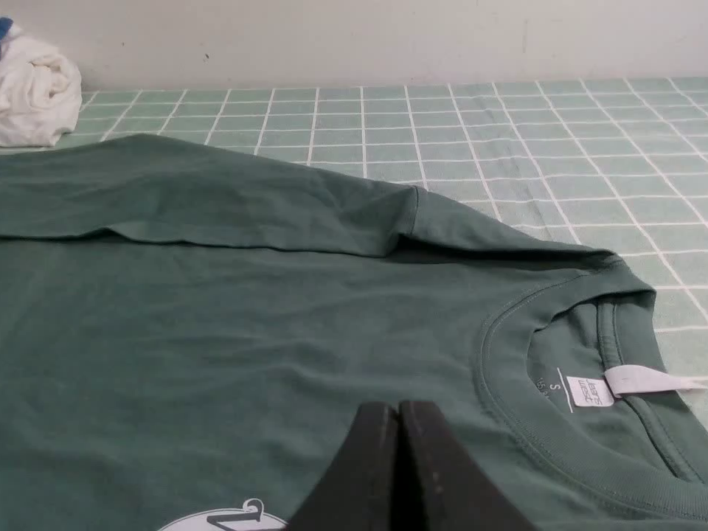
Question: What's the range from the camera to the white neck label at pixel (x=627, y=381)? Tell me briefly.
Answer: 337 mm or so.

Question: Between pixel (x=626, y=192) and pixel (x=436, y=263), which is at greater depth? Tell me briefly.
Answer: Pixel (x=626, y=192), I'd say.

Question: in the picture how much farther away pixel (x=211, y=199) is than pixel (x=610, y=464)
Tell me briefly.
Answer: Close to 217 mm.

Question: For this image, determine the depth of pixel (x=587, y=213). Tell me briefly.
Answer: Close to 496 mm.

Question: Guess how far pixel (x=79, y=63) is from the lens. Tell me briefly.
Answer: Depth: 754 mm.

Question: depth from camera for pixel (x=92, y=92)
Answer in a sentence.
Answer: It's about 755 mm away.

